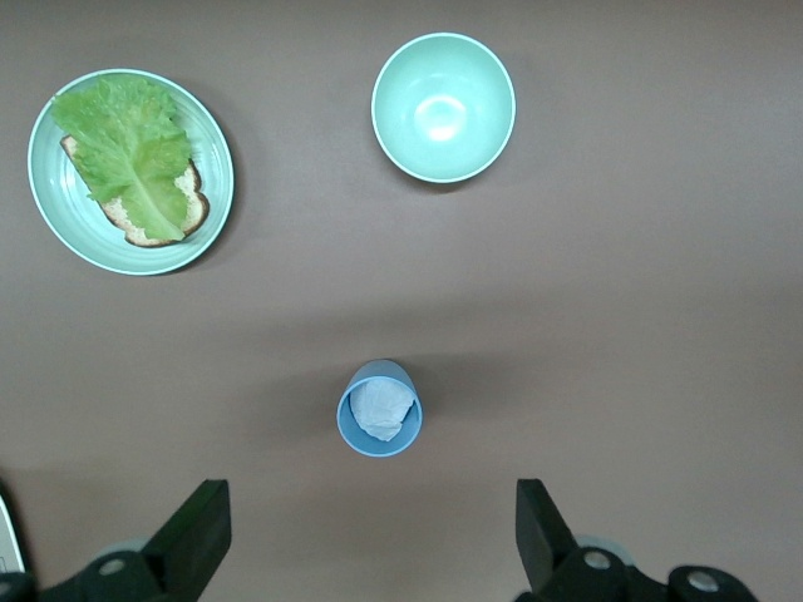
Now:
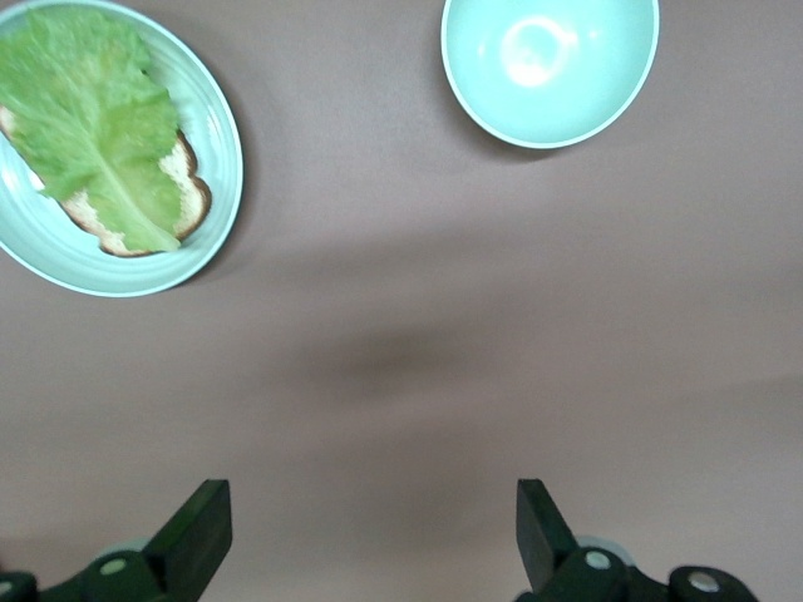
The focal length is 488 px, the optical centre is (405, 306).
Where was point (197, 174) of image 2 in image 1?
[200, 190]
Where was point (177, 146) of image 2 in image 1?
[188, 169]
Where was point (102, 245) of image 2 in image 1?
[127, 237]
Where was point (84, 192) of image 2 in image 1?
[119, 198]
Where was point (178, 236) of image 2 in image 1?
[184, 232]
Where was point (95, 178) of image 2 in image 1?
[129, 188]
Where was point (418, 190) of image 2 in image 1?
[359, 210]
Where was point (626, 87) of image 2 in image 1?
[497, 144]
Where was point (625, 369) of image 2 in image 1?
[515, 353]
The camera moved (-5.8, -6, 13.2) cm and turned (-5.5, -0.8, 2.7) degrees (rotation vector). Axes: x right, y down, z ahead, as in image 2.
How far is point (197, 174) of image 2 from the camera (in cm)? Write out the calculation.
Same point in image 1: (200, 190)
Lens distortion: small
Without the rotation = (200, 190) rotated by (5.5, 0.8, -2.7) degrees = (196, 150)
Parallax in y = 150 - 174 = -24 px
Pixels from centre = 150 - 306 = -156 px
Depth = (focal length × move down - pixels from centre × move ahead) / parallax = (488 × (-6) - (-156) × 13.2) / (-24) = (-2928 - (-2059.2)) / (-24) = -868.8 / (-24) = 36.2 cm
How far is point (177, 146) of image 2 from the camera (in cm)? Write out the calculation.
Same point in image 1: (188, 169)
Lens distortion: small
Without the rotation = (188, 169) rotated by (5.5, 0.8, -2.7) degrees = (182, 129)
Parallax in y = 129 - 146 = -17 px
Pixels from centre = 129 - 306 = -177 px
Depth = (focal length × move down - pixels from centre × move ahead) / parallax = (488 × (-6) - (-177) × 13.2) / (-17) = (-2928 - (-2336.4)) / (-17) = -591.6 / (-17) = 34.8 cm
